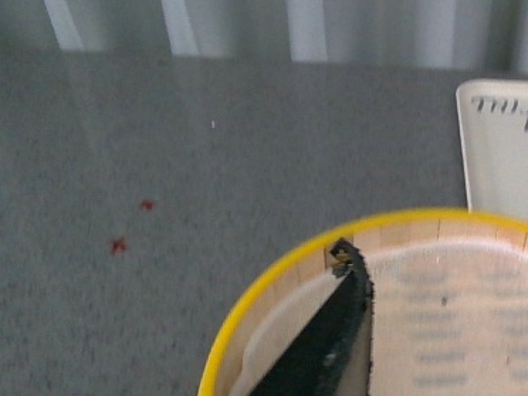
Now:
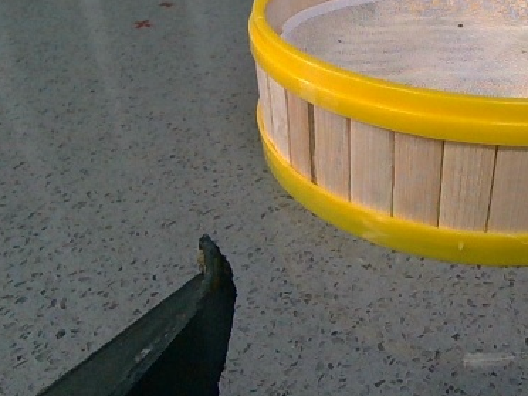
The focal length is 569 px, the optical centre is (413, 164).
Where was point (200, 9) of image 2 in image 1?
[181, 214]
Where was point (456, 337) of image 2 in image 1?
out of view
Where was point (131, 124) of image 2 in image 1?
out of view
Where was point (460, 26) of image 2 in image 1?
[444, 302]
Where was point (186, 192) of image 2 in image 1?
out of view
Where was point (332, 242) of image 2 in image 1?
out of view
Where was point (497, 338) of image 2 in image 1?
out of view
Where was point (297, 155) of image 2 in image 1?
out of view
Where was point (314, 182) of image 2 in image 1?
out of view
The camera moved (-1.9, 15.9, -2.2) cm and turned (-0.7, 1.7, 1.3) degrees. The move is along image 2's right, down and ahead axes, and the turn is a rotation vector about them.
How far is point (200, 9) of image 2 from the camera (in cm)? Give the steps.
Match in image 1: (181, 214)
Lens distortion: small
Without the rotation = (181, 214) rotated by (0.7, -1.7, -1.3) degrees = (162, 213)
Shift in y = 213 - 9 = 204 px
Pixels from centre = 213 - 164 = 49 px
Depth = (focal length * move down - pixels from centre * move ahead) / shift = (569 * 15.9 - 49 * (-2.2)) / 204 = (9047.1 - (-107.8)) / 204 = 9154.9 / 204 = 44.9 cm
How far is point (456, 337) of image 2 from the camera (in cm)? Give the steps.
Match in image 1: out of view, so can't triangulate
Estimated depth ~ 18.1 cm
